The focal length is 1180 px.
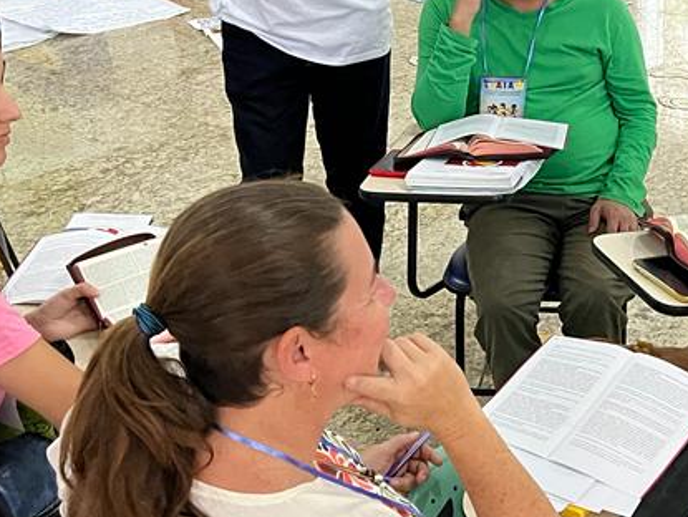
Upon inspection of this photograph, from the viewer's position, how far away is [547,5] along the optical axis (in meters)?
2.77

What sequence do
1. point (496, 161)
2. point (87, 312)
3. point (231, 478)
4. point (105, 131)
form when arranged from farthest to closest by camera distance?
point (105, 131) → point (496, 161) → point (87, 312) → point (231, 478)

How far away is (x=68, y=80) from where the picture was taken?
18.7 ft

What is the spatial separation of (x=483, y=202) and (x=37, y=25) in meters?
4.34

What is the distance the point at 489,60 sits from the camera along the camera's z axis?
9.31 feet

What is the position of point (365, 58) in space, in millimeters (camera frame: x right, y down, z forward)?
(60, -529, 3130)

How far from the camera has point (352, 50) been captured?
10.2 ft

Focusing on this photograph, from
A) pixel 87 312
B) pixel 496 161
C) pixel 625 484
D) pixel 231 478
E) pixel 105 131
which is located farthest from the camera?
pixel 105 131

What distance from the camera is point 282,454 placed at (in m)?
1.23

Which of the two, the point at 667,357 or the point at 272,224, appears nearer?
the point at 272,224

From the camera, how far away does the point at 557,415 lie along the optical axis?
64.0 inches

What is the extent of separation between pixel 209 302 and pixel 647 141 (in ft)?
6.08

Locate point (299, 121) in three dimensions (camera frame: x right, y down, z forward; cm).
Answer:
(-12, -38, 327)

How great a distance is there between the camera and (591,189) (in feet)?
9.22

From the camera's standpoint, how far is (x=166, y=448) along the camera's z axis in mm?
1167

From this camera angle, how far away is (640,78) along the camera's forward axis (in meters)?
2.79

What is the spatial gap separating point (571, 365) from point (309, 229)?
2.12ft

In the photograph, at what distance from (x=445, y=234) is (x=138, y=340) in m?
2.79

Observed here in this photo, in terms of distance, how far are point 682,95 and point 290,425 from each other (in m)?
4.05

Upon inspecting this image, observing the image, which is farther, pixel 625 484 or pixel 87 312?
pixel 87 312

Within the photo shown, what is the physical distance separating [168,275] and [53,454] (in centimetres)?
33

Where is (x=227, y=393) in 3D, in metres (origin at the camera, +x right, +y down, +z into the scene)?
(-0.11, 0.14, 1.23)

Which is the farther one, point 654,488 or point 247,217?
point 654,488
